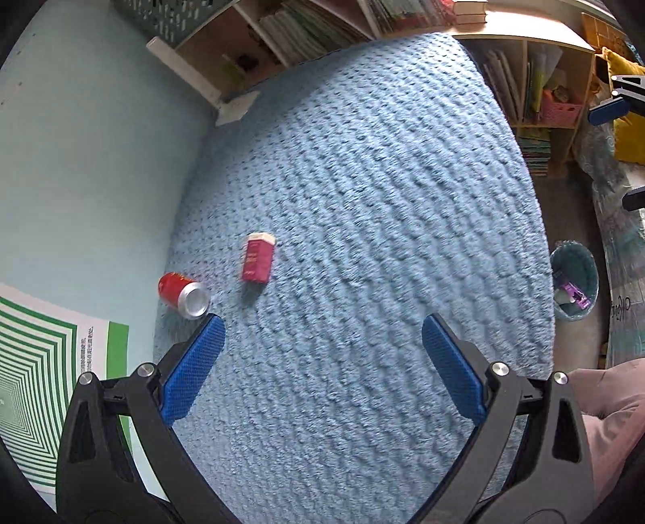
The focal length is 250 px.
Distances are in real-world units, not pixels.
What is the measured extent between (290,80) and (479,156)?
1.612ft

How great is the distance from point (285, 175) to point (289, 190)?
0.114ft

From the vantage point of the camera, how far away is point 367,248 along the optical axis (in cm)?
29.4

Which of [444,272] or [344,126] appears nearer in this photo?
[444,272]

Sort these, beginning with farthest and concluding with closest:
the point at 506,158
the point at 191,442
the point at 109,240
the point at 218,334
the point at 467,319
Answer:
1. the point at 109,240
2. the point at 191,442
3. the point at 506,158
4. the point at 467,319
5. the point at 218,334

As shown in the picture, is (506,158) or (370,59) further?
(370,59)

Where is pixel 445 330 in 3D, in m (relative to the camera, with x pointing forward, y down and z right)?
(0.090, 0.032, 0.050)

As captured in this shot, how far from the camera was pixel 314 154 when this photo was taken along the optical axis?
1.256ft

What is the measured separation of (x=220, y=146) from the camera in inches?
21.61

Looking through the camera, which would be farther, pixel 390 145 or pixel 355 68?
pixel 355 68

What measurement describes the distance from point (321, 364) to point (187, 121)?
2.280ft

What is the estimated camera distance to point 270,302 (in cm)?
33.2

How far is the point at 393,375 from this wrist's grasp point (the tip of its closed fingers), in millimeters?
158

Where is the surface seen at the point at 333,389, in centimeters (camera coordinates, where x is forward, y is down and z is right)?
(25.4, 15.8, 1.2)

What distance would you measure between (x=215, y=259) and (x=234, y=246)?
4.9 centimetres

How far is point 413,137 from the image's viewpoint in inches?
12.21

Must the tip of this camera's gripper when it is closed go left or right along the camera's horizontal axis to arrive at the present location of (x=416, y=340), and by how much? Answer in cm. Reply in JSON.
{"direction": "right", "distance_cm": 9.7}

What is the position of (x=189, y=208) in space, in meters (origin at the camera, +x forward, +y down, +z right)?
(0.524, -0.105, -0.319)

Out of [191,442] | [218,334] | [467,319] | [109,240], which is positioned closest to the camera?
[218,334]

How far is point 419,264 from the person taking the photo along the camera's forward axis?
0.258 metres

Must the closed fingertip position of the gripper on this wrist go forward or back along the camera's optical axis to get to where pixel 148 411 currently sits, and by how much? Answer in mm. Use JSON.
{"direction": "back", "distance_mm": 84}

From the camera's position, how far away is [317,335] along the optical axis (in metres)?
0.286

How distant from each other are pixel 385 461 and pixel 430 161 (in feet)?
1.209

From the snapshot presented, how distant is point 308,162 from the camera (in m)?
0.384

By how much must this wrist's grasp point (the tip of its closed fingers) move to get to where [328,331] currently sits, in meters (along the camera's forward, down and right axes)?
(0.150, 0.058, 0.007)

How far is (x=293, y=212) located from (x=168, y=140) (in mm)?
452

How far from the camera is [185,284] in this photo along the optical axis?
357 mm
